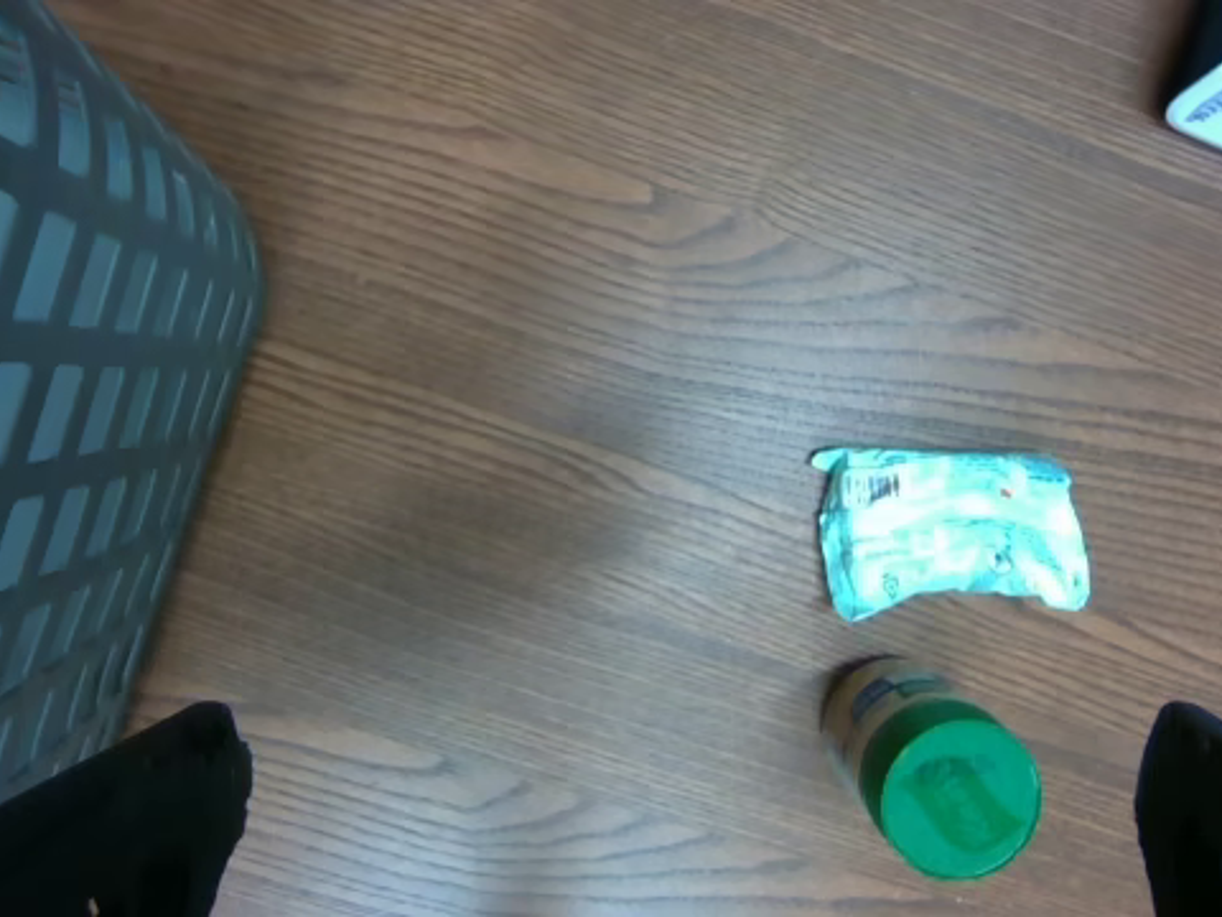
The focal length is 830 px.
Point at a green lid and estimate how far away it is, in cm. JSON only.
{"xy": [950, 775], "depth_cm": 32.1}
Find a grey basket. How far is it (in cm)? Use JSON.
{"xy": [47, 255], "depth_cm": 18.8}
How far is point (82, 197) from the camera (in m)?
0.195
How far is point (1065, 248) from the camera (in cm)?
39.7
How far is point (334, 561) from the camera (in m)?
0.383
